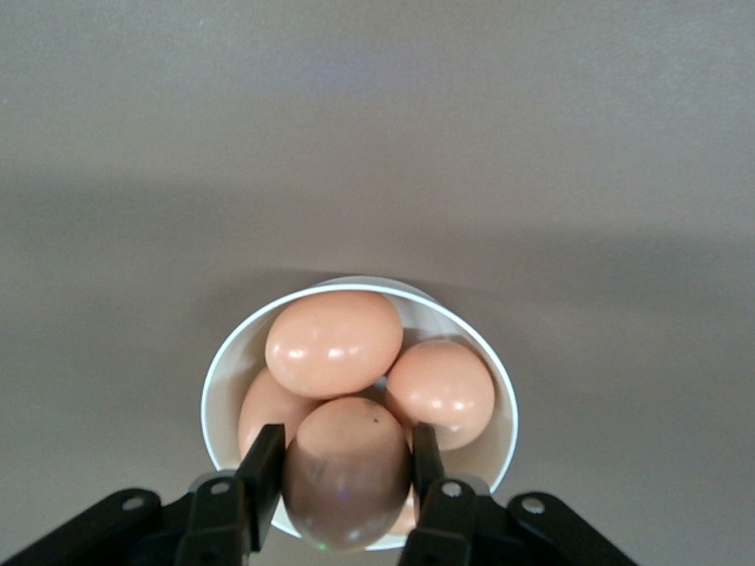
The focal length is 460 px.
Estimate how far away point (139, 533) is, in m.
0.102
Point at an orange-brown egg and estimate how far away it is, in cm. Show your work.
Location: (441, 388)
Edges: (398, 361), (488, 422)
Apparent size = sqrt((488 - 398)^2 + (422 - 361)^2) = 109 px
Physical size: about 4.0 cm
Depth = focal length * physical size / apparent size = 460 * 4.0 / 109 = 16.9 cm
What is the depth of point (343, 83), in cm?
17.1
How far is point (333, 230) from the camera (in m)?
0.189
